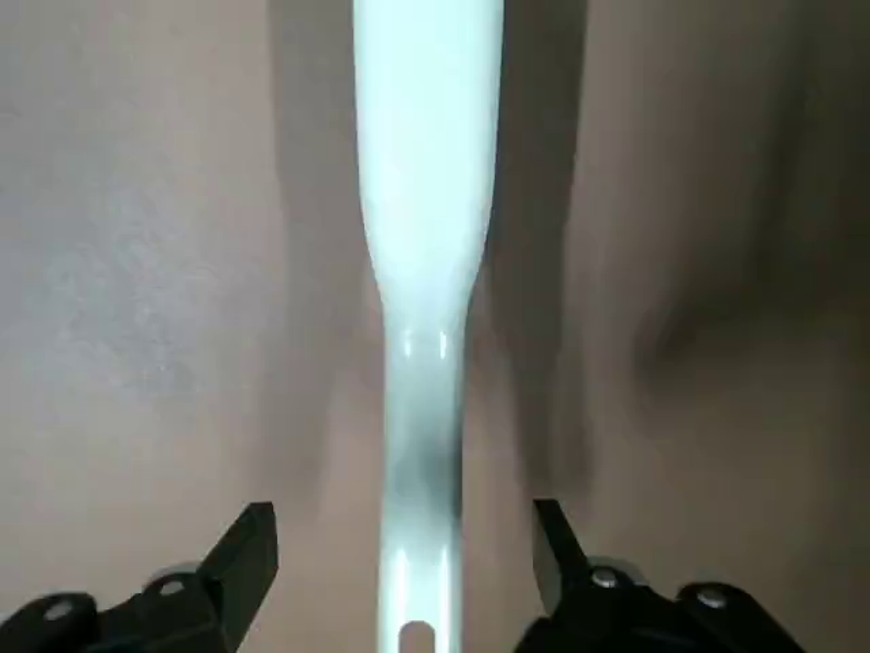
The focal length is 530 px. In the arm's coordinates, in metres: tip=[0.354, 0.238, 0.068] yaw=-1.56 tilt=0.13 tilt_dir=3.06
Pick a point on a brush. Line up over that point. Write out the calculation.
Brush: at (426, 340)
Going straight down, the gripper lands at: (408, 511)
Offset right in the picture: about 0.007 m
Offset up in the picture: about 0.050 m
Picture right, in the arm's axes = (cos(yaw), sin(yaw)) = (cos(-1.56), sin(-1.56)) = (0.011, -1.000)
Picture up, in the arm's axes = (-sin(yaw), cos(yaw)) = (1.000, 0.011)
Move = offset right * picture right + offset up * picture up = 0.007 * (0.011, -1.000) + 0.050 * (1.000, 0.011) = (0.050, -0.006) m
Target = tip + move = (0.354, 0.238) + (0.050, -0.006) = (0.404, 0.232) m
Distance to move = sqrt(0.050^2 + (-0.006)^2) = 0.050 m
Lined up already (within 0.02 m)? 0.050 >= 0.02, so no
